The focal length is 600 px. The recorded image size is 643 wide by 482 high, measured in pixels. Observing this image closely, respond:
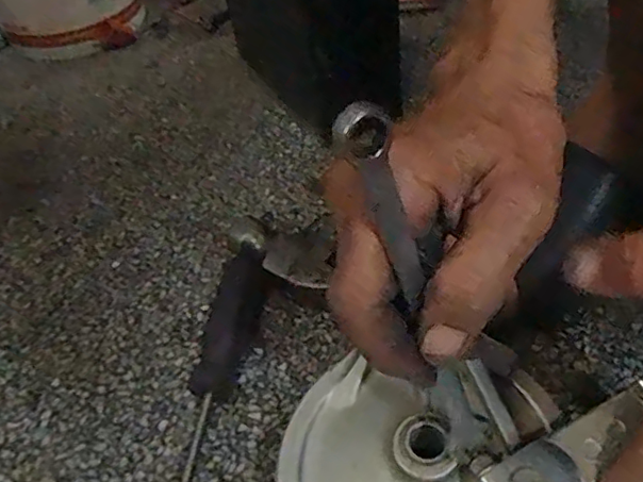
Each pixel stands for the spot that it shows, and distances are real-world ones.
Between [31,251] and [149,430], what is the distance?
187mm

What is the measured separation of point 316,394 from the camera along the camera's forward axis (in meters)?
0.297

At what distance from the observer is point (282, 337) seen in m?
0.378

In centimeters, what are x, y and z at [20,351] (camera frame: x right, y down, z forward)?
(-18.9, 7.0, 40.1)

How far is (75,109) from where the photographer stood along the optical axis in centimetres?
58.6

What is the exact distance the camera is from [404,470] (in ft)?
0.815

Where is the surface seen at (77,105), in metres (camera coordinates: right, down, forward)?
(-0.228, -0.128, 0.588)

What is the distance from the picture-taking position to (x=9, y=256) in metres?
0.459

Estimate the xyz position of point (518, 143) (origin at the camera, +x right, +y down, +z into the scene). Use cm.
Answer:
(6.5, -3.2, 19.4)

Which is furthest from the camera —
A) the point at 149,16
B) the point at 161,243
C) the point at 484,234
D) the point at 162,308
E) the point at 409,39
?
the point at 149,16

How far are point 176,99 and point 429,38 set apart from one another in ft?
0.837

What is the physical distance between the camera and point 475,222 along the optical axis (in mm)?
185

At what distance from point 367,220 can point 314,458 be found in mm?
142

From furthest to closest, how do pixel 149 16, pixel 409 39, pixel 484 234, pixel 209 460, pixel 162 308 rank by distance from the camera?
pixel 149 16, pixel 409 39, pixel 162 308, pixel 209 460, pixel 484 234

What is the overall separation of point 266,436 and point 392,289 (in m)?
0.184

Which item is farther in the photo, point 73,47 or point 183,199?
point 73,47

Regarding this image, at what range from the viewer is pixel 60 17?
62.0 centimetres

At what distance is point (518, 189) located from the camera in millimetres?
183

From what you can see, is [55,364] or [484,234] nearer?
[484,234]

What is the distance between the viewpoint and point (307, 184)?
0.471 metres

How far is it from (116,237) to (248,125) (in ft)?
0.503

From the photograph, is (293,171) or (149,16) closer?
(293,171)

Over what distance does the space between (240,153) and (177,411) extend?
232mm
